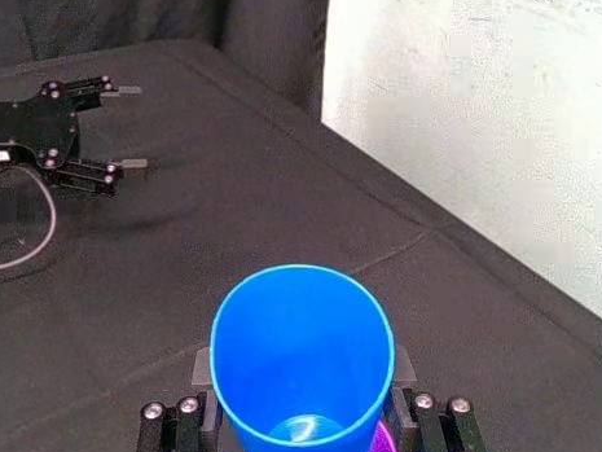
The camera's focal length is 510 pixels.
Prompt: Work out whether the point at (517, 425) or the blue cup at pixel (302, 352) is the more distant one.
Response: The point at (517, 425).

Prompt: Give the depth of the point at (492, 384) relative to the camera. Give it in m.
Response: 0.35 m.

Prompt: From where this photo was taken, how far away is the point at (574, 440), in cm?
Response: 32 cm.

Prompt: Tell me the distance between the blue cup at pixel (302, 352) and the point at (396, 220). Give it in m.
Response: 0.31 m.

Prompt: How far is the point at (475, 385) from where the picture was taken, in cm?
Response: 35 cm.

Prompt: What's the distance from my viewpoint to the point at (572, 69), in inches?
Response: 25 in.

